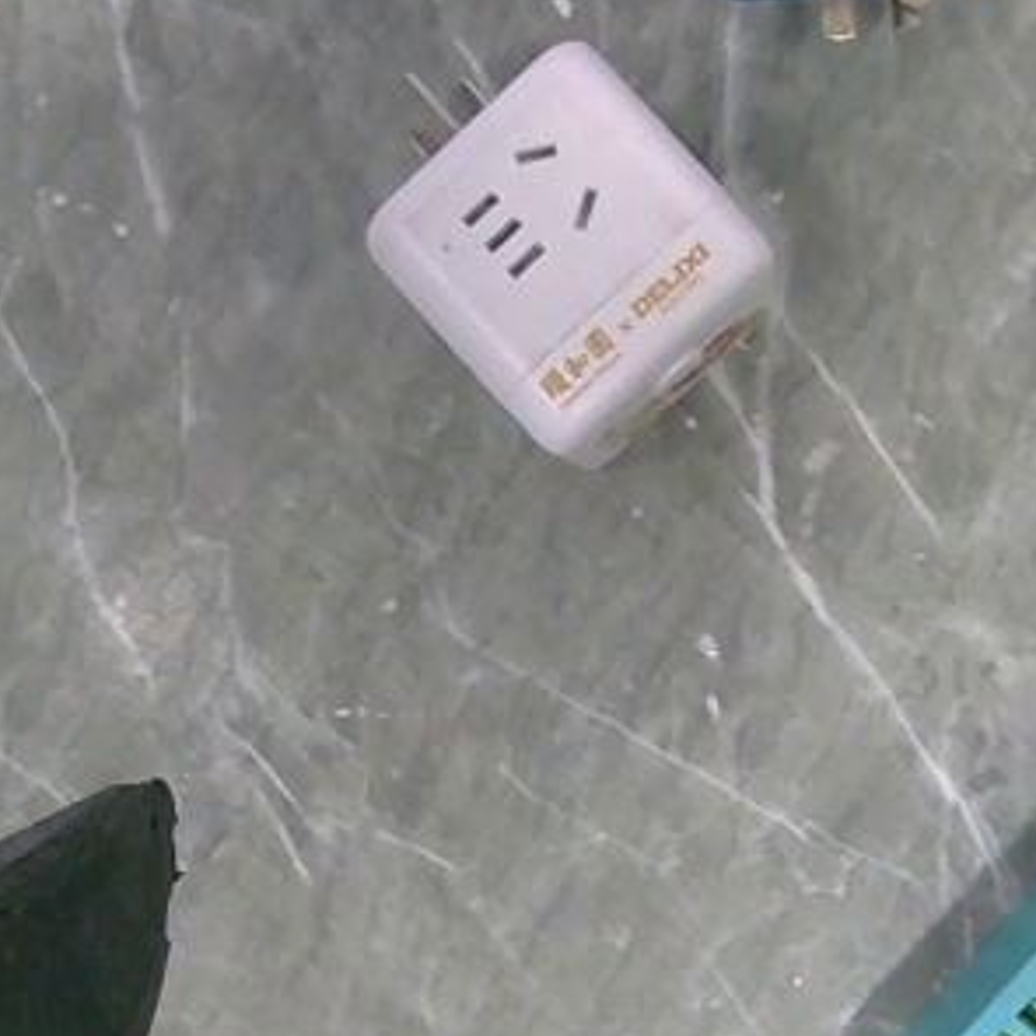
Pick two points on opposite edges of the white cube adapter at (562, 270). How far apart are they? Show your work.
Real span ≈ 5.6 cm
Edge pixels: (462, 360), (692, 155)
Span in pixels = √((692 - 462)² + (360 - 155)²) = 308 px
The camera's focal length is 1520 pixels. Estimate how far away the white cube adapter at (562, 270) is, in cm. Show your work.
Distance = focal length × real span / span in pixels = 1520 × 5.6 / 308 = 27.6 cm
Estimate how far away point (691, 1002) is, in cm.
34.0
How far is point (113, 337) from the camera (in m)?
0.34
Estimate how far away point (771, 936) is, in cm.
33.8
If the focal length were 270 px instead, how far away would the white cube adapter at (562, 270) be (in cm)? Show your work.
Distance = focal length × real span / span in pixels = 270 × 5.6 / 308 = 4.9 cm
